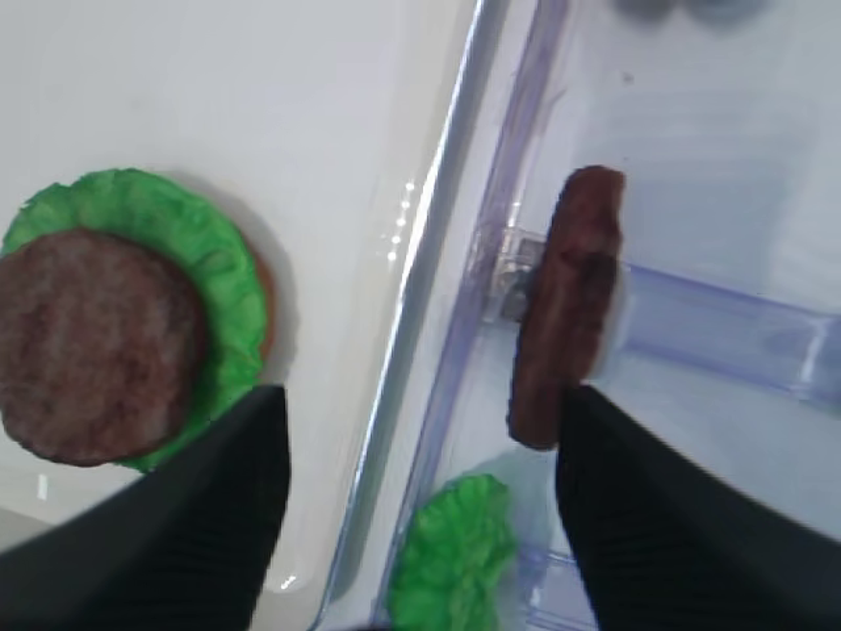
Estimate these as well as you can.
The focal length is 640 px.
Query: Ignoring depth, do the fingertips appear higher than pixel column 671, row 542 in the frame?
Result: Yes.
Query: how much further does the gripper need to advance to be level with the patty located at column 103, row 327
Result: Roughly 112 mm.
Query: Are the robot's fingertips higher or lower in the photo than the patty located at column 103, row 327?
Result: In the photo, the robot's fingertips appear lower than the patty located at column 103, row 327.
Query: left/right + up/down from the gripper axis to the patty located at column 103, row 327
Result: Shift 117 mm to the left and 30 mm down.
